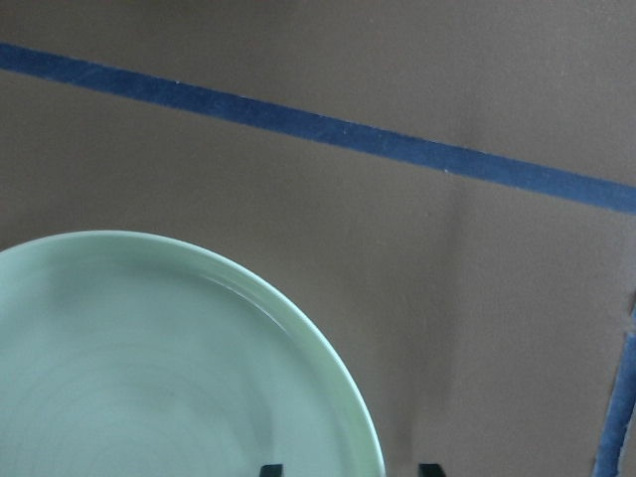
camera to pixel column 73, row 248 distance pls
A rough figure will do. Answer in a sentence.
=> Relative to the camera, pixel column 73, row 248 sits at a depth of 6 in.
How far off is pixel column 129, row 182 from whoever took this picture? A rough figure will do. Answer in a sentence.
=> Looking through the camera, pixel column 129, row 182 is about 7 in away.
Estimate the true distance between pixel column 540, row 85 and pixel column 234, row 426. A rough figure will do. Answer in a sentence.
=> A straight line from pixel column 540, row 85 to pixel column 234, row 426 would be 6 in long.
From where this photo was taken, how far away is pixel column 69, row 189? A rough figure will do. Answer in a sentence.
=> The scene depth at pixel column 69, row 189 is 7 in.
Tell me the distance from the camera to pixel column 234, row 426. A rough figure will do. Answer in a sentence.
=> The distance between the lens and pixel column 234, row 426 is 7 in.
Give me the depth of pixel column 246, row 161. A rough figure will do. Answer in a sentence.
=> From the viewpoint of this photo, pixel column 246, row 161 is 7 in away.
